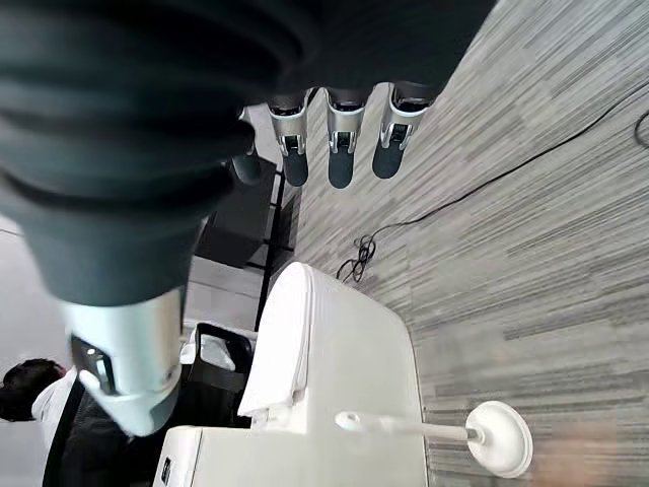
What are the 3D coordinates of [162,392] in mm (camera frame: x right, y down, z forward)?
(-62, 56, 136)

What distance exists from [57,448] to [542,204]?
130.7cm

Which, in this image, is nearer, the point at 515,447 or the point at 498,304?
the point at 515,447

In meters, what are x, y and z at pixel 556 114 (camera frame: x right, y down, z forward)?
(0.578, -0.340, 0.748)

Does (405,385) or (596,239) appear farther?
(405,385)

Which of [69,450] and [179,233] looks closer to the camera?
[179,233]

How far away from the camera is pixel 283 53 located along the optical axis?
61 millimetres

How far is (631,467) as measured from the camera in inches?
18.97

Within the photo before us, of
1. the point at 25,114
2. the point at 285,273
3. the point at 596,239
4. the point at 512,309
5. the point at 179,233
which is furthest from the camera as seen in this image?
the point at 285,273

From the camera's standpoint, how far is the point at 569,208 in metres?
0.668

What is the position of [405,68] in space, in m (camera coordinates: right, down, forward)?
(0.023, -0.046, 0.078)

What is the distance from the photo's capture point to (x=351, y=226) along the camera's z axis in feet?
4.916

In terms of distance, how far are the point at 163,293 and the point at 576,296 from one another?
76.4 cm

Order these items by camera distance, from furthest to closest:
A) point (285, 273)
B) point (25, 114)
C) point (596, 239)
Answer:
point (285, 273), point (596, 239), point (25, 114)

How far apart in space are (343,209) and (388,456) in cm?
114.4

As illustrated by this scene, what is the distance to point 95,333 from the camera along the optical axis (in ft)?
0.287

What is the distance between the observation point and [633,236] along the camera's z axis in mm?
560

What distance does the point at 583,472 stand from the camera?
534 mm

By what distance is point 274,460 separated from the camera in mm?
610

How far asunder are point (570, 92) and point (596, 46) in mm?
109

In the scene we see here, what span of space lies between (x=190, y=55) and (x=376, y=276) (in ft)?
3.910

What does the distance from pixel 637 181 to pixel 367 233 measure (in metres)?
0.851

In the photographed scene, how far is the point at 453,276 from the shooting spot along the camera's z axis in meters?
0.880
